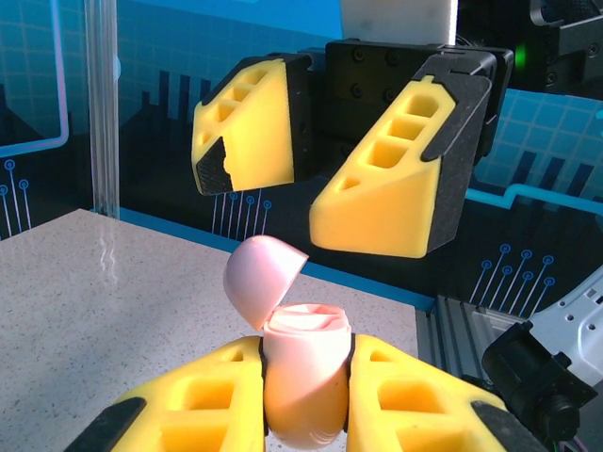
Is the separation between the surface at (528, 44) and the camera under 0.47 metres? (Y/N) Y
Quick one: how much further out is the surface at (81, 22) than the surface at (227, 382)? Something like 0.578 metres.
What's the depth of the surface at (571, 415) in this frame? I'd say 0.332 metres.
what depth is the surface at (172, 170) at Looks like 0.761 metres.
distance camera the surface at (226, 85) The camera is 0.154 metres from the surface at (226, 85).
How much distance separates the camera from the surface at (502, 148)? Roughly 0.593 metres.
I'm wondering how far the surface at (571, 415) is from the surface at (81, 22). 0.895 metres or so.
